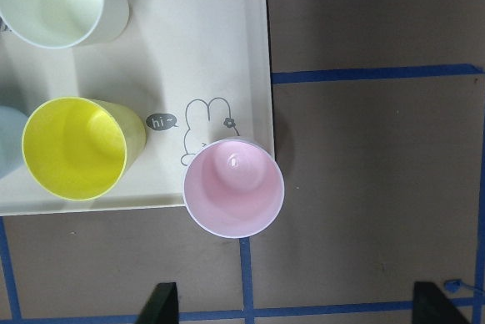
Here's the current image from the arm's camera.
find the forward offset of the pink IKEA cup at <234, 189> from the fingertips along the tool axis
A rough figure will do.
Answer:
The forward distance from the fingertips along the approach axis to the pink IKEA cup at <234, 189> is 21 cm.
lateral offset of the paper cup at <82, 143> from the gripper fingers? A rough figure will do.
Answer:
The left-right offset of the paper cup at <82, 143> with respect to the end effector is 18 cm left.
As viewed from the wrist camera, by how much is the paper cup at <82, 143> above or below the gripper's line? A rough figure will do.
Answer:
The up/down move of the end effector in its own frame that lines it up with the paper cup at <82, 143> is 4 cm up.
